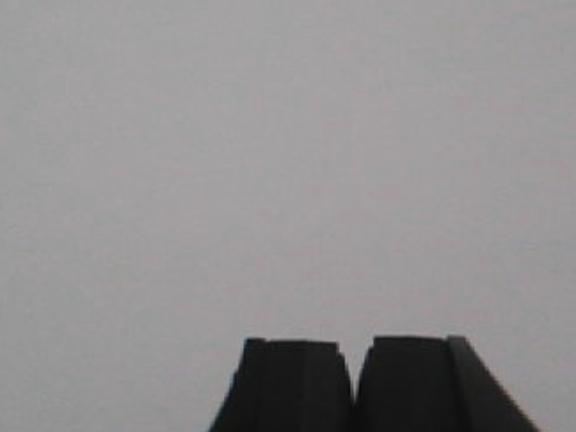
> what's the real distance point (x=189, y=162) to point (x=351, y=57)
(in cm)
Approximately 18.3 cm.
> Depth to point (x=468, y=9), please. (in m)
Approximately 0.827 m.
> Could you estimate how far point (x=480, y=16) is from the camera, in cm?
Approximately 82.6 cm.
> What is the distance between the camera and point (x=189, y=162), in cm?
Approximately 83.2 cm.
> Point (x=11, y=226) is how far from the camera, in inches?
Approximately 32.9 in.
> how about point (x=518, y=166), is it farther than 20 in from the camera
Yep.
